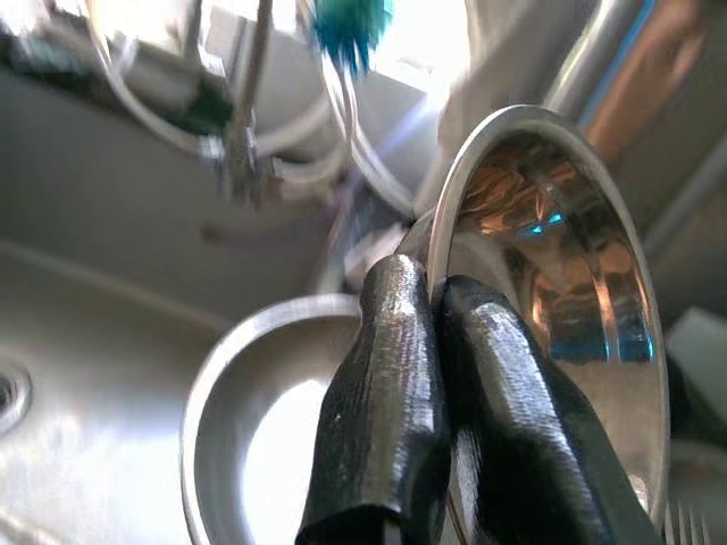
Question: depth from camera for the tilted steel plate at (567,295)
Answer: 18.4 centimeters.

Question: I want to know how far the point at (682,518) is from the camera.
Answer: 24.1 centimeters.

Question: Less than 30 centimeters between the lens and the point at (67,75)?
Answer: Nope.

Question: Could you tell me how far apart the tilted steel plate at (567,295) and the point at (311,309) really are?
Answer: 10.7 centimeters.

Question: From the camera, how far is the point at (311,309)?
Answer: 20.1 centimeters.

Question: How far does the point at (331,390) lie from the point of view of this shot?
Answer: 6.5 centimeters.

